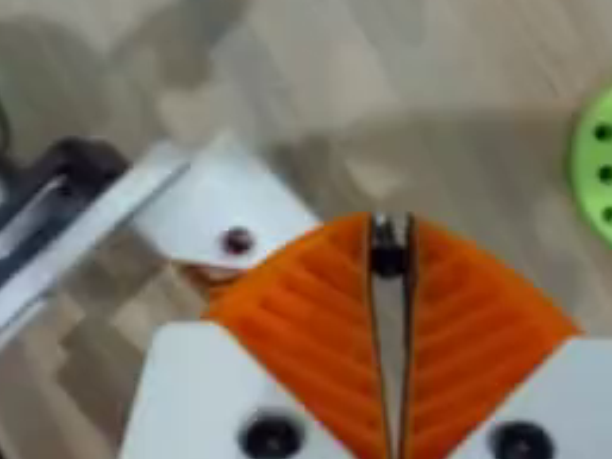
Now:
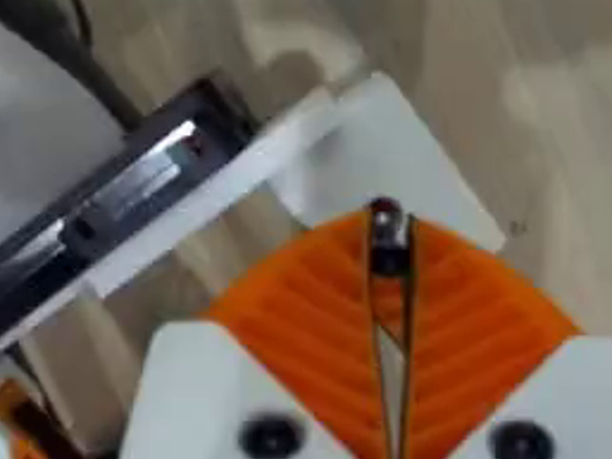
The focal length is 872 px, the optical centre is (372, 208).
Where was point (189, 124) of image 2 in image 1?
[61, 177]
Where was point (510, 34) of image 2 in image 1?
[403, 108]
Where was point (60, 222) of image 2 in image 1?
out of view
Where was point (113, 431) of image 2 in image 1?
out of view
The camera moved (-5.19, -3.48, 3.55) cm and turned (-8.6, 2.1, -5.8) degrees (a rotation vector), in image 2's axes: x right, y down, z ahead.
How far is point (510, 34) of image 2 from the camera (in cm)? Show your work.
Same point in image 1: (403, 108)
Lens distortion: small
With the camera's turn undone = (403, 108) rotated by (8.6, -2.1, 5.8) degrees = (388, -25)
Parallax in x = 388 - 510 = -122 px
Pixels from centre = 388 - 372 = 16 px
Depth = (focal length * move right - pixels from centre * move ahead) / parallax = (872 * (-5.19) - 16 * 3.55) / (-122) = (-4525.68 - 56.8) / (-122) = -4582.48 / (-122) = 37.6 cm
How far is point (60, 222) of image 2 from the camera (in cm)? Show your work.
Same point in image 1: out of view, so can't triangulate
Depth by eye ≈ 19.7 cm
